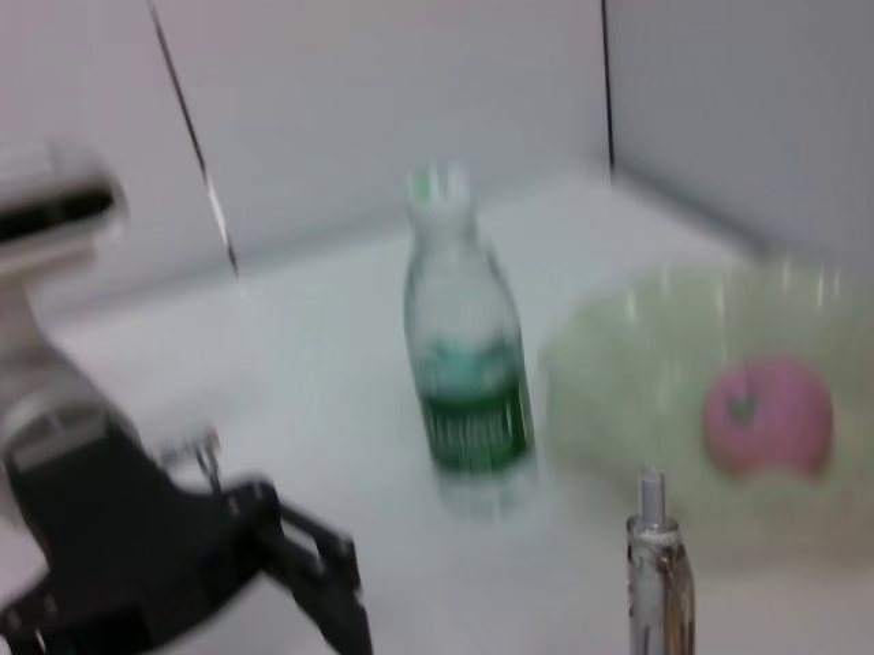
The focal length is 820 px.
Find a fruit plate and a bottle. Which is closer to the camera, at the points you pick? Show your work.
Fruit plate: pixel (635, 360), depth ≈ 52.0 cm
Bottle: pixel (459, 310), depth ≈ 40.0 cm
Compare the depths: 40.0 < 52.0
Closer to the camera: bottle
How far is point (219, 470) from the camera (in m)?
0.533
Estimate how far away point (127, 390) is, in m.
0.644
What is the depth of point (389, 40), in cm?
75.4
